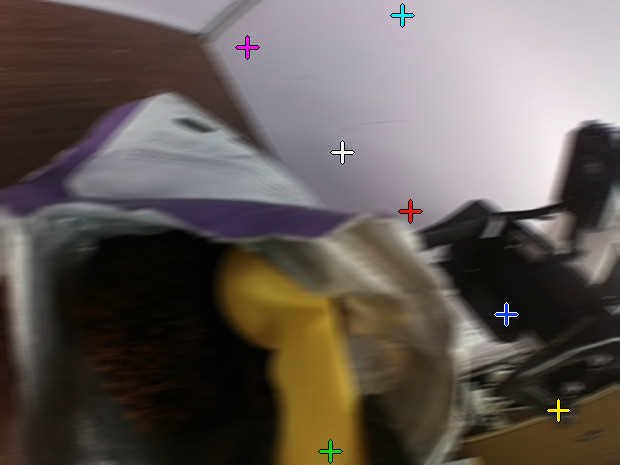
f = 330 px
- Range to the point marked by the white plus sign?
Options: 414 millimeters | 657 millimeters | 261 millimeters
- 657 millimeters
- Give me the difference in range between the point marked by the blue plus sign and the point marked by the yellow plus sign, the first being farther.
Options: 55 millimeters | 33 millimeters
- 55 millimeters
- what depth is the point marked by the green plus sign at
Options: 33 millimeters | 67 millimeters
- 67 millimeters
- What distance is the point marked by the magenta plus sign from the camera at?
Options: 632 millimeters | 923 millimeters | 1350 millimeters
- 632 millimeters
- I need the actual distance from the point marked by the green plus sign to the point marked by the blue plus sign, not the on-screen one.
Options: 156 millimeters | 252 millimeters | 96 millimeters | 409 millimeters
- 156 millimeters
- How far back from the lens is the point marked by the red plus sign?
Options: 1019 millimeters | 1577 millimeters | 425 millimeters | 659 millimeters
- 659 millimeters
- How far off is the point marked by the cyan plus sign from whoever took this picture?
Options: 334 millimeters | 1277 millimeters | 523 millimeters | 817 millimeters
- 523 millimeters
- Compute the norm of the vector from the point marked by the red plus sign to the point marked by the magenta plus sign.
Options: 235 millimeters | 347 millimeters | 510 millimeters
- 510 millimeters
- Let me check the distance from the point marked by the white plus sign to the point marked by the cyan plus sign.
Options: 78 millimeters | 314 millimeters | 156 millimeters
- 314 millimeters
